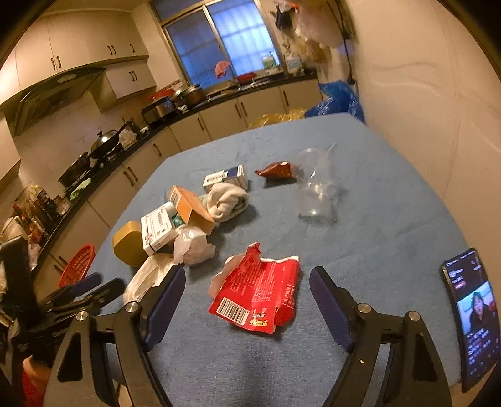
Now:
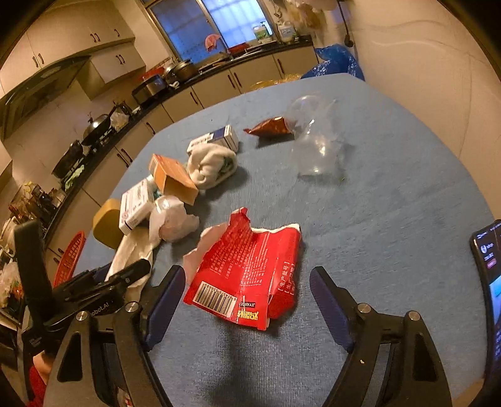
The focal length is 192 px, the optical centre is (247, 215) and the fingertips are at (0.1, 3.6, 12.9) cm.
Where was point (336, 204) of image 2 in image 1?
[328, 241]
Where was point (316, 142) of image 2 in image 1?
[315, 191]
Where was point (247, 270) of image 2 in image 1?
[258, 290]
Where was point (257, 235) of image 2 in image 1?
[265, 264]
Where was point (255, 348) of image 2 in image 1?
[262, 350]
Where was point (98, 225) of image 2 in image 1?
[119, 244]
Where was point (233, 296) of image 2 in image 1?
[246, 309]
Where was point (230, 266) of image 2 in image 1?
[245, 286]
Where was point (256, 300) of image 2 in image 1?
[265, 311]
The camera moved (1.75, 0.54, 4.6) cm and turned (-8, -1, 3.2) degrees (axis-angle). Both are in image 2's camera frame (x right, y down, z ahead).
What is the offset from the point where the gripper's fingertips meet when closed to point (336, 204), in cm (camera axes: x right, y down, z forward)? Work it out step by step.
In image 1: (328, 241)
Lens distortion: small
Without the rotation = (328, 241) rotated by (8, 1, -3.2) degrees = (332, 209)
Shift in y = 209 - 204 = 5 px, too small to triangulate
Depth by eye ≈ 16.5 cm
Right of the camera ≈ 8.3 cm
Down from the camera ≈ -1.0 cm
From the fingertips = (right, down, depth) - fingertips = (8.3, -1.0, 16.5) - (0.1, 3.6, 12.9) = (8.2, -4.6, 3.6) cm
Would closing now pinch that exact spot? no
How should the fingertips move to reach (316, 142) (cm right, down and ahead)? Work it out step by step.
In image 1: (315, 191)
Lens distortion: too large to triangulate
Depth by eye ≈ 16.6 cm
Right of the camera ≈ 6.6 cm
Down from the camera ≈ -7.0 cm
From the fingertips = (right, down, depth) - fingertips = (6.6, -7.0, 16.6) - (0.1, 3.6, 12.9) = (6.5, -10.6, 3.7) cm
Would closing now pinch that exact spot? no
